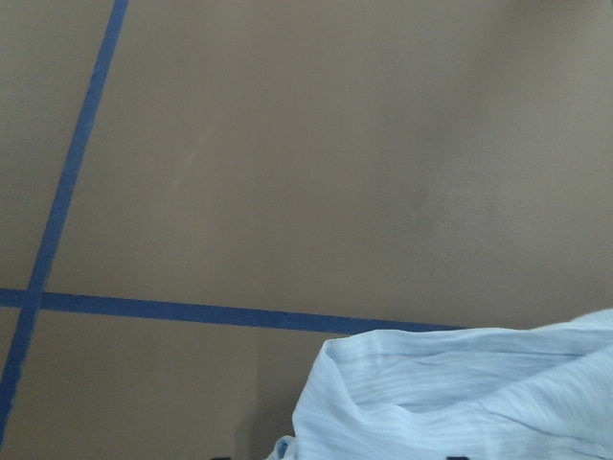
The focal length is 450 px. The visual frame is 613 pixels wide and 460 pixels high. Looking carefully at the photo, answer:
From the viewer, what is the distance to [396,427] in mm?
231

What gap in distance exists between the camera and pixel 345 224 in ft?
0.923

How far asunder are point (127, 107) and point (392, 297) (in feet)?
0.697

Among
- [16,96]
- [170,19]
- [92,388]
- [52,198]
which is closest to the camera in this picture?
[92,388]

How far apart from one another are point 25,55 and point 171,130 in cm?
11.9

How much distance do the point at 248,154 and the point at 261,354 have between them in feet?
0.419

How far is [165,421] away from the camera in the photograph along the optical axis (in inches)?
9.23

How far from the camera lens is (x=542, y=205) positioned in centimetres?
29.8

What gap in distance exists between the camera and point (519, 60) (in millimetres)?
339

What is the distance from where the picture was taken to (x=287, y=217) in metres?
0.280

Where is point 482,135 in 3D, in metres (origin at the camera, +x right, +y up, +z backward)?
(0.123, 0.068, -0.314)

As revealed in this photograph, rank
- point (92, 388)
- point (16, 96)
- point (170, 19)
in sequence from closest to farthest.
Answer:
point (92, 388), point (16, 96), point (170, 19)

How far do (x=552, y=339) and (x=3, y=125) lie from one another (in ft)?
1.184

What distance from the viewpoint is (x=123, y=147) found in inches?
11.32

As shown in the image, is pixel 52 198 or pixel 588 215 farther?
pixel 588 215

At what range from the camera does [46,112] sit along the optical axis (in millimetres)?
292

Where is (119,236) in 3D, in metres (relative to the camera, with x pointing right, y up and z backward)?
(-0.112, -0.002, -0.267)

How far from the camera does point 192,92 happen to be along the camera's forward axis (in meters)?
0.306

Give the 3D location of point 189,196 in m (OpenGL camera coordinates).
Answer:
(-0.074, 0.022, -0.280)

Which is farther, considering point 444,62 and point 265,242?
point 444,62

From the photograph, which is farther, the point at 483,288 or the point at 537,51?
the point at 537,51

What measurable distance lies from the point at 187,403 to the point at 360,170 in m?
0.176

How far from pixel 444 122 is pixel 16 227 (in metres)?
0.285
